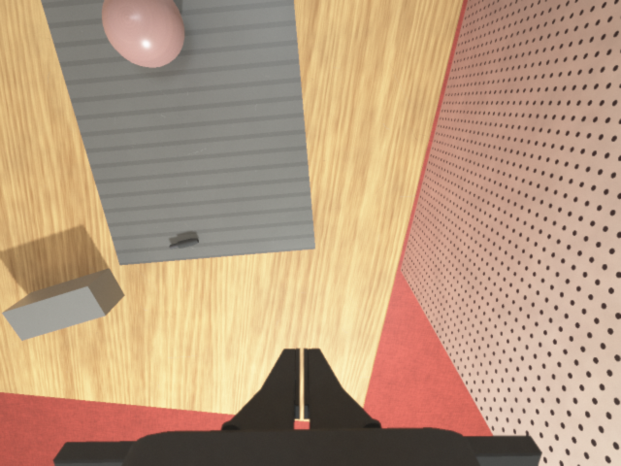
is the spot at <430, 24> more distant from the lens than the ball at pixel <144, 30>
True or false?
true

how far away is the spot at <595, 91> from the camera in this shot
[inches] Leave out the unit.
17.7

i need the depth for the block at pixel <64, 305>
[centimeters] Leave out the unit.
39.9

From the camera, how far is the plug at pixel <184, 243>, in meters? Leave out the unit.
0.415

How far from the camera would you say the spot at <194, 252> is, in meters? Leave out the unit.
0.429

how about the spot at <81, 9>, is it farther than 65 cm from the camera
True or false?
false

